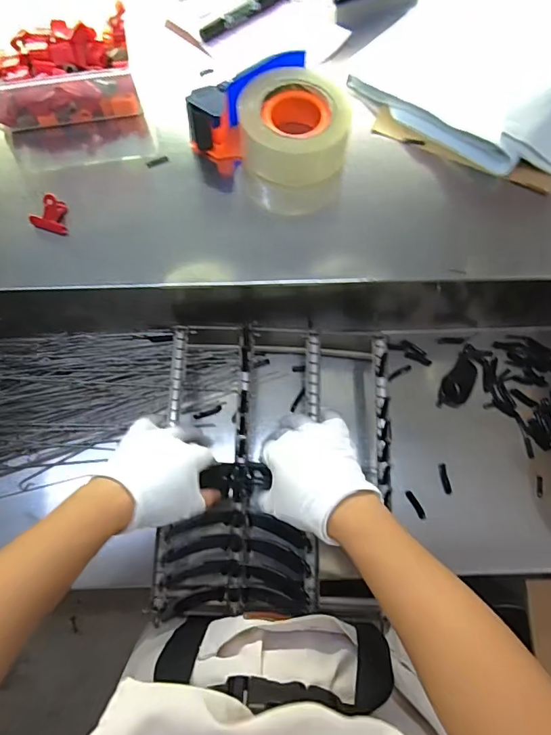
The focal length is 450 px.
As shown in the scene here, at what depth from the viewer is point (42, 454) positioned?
549 millimetres

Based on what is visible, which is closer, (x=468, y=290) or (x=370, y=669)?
(x=370, y=669)

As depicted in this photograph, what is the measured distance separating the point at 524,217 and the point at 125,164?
51.5cm

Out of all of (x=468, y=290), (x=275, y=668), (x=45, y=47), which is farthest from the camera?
(x=468, y=290)

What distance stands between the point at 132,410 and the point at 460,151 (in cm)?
49.9

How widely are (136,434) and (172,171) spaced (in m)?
0.40

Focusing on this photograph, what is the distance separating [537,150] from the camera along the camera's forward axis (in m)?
0.49

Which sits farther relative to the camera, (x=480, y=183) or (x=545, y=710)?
(x=480, y=183)

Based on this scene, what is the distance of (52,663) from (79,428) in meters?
0.91

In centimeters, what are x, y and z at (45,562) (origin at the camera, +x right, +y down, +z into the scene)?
(-15.9, 13.5, 31.1)

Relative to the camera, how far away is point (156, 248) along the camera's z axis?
67.8 centimetres

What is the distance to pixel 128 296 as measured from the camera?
60.2cm

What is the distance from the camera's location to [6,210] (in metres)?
0.54

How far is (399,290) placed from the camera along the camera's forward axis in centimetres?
60.9

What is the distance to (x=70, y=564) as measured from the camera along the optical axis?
0.32 m

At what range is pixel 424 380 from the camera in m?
0.58

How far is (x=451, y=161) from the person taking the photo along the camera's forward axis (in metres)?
0.53

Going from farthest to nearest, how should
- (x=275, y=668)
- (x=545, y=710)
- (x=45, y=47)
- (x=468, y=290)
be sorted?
1. (x=468, y=290)
2. (x=45, y=47)
3. (x=275, y=668)
4. (x=545, y=710)

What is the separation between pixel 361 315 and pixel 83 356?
36.8 cm

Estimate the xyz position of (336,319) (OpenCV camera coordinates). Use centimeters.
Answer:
(8.3, -6.6, 61.4)

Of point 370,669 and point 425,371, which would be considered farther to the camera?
point 425,371

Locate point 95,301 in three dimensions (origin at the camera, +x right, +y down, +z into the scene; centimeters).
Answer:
(-23.5, -8.6, 58.6)

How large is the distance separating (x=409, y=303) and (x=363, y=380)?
12.2 centimetres
